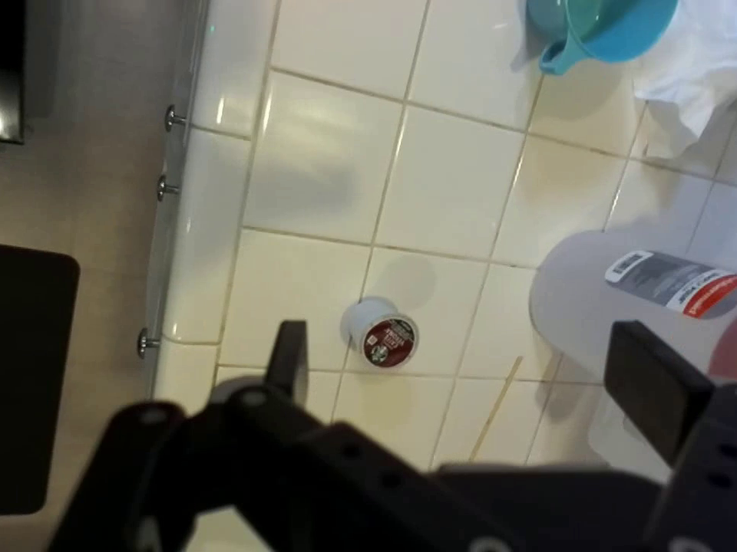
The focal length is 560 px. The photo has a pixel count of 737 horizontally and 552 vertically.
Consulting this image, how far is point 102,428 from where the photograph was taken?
1.407 m

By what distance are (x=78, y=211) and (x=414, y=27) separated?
106.7 cm

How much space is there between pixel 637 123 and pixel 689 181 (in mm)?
90

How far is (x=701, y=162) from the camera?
1.746 ft

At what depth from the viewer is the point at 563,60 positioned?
40.0 centimetres

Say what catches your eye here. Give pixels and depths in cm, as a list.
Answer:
- small coffee pod (388, 342): 42.4 cm
- container (576, 291): 46.3 cm

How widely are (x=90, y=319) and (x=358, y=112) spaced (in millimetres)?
1135

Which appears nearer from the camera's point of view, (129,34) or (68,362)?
(129,34)

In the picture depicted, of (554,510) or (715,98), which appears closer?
(554,510)

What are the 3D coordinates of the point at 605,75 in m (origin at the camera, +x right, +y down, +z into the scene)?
(0.195, -0.165, 0.468)

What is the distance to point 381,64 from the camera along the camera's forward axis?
0.403 meters

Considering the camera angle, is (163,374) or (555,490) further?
(163,374)

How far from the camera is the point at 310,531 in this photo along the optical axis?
0.098m

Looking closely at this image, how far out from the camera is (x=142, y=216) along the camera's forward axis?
1279mm

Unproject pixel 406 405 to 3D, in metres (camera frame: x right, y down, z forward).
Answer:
(0.034, 0.117, 0.505)

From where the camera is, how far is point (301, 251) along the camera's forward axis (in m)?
0.426

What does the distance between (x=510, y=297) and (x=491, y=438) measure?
0.481 feet

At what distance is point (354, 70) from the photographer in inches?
15.66
